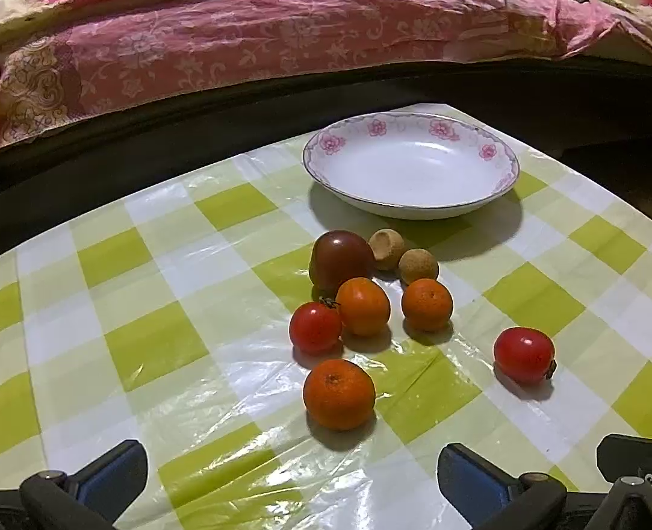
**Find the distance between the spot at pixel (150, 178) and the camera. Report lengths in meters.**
approx. 0.425 meters

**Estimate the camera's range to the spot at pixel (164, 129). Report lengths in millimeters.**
approx. 410 millimeters

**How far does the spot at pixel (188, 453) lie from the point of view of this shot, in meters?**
approx. 0.199 meters

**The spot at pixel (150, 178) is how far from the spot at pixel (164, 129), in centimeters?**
approx. 5.2 centimeters

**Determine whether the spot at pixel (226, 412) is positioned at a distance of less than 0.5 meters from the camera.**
yep

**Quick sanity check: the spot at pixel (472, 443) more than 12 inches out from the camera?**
nope

